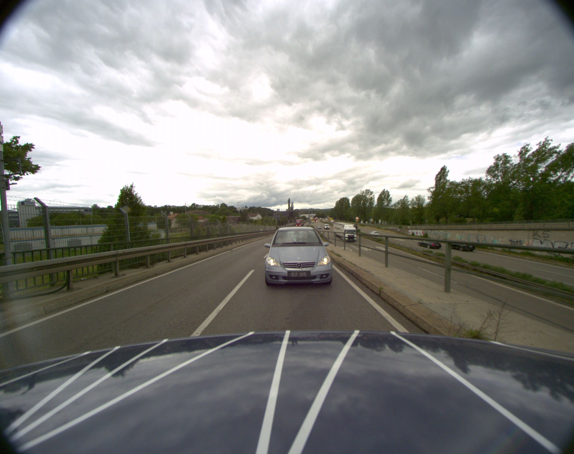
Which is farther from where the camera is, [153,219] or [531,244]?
[531,244]

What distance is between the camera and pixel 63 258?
5.61 m

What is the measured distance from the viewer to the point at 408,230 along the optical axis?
203 feet

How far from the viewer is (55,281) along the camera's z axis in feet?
17.1

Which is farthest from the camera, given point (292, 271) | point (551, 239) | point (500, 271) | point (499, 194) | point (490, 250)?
point (499, 194)

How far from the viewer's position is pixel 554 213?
1572 inches

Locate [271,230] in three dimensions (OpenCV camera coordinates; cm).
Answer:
(-400, 84, 5051)

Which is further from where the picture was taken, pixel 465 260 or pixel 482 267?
pixel 465 260

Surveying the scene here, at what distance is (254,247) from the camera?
18105 millimetres

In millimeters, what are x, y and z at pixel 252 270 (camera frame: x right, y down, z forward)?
(-1372, 1724, 8106)

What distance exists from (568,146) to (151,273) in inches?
2590

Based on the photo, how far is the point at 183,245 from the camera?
1136 centimetres

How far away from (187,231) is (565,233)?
141 ft

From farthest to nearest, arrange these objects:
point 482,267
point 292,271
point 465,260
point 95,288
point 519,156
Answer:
point 519,156, point 465,260, point 482,267, point 95,288, point 292,271

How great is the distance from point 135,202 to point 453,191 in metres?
64.5

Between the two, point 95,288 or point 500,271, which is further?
point 500,271

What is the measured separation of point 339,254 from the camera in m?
10.6

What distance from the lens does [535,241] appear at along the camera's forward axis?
28.7m

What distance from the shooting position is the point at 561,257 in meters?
25.6

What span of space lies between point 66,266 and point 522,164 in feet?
229

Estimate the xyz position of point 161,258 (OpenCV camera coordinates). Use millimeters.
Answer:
(-5779, 1437, 9412)

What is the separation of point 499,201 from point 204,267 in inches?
2881

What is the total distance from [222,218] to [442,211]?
207 feet
